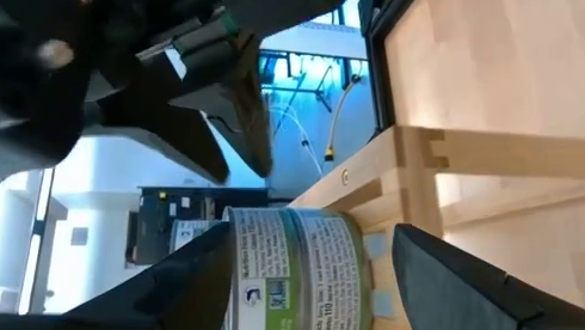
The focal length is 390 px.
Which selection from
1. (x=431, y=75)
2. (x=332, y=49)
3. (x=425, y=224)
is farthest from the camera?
(x=332, y=49)

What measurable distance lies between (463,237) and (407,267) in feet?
0.997

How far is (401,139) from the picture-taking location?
0.170 meters

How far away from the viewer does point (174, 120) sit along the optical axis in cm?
18.7

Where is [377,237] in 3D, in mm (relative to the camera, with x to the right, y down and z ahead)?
(40, 34, 182)

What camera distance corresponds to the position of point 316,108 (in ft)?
10.799

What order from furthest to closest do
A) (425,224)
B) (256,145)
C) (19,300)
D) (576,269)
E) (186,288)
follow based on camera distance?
(19,300) > (576,269) > (256,145) > (425,224) > (186,288)

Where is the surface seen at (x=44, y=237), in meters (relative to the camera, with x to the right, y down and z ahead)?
(-2.126, 0.620, 3.221)

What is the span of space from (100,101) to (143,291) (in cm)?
12.1

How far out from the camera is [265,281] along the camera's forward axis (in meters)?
0.173

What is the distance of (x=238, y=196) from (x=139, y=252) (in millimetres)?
995

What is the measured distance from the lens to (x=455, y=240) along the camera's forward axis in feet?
1.247

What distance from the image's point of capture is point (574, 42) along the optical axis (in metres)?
0.265

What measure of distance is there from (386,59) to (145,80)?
16.43 inches

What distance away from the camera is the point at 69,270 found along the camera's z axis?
3.426 meters

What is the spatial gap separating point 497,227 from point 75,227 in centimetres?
392.7

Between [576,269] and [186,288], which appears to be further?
[576,269]

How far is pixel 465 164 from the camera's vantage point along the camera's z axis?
0.180m

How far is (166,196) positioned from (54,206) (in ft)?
4.399

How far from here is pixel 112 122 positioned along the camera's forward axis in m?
0.165

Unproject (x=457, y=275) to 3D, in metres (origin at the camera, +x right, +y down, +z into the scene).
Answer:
(0.032, 0.021, 0.075)

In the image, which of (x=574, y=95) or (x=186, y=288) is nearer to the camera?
(x=186, y=288)

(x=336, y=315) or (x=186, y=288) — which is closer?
(x=186, y=288)
